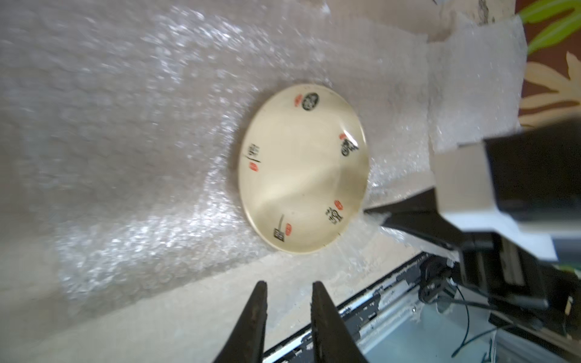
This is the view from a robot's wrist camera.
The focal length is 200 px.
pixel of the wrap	column 126, row 125
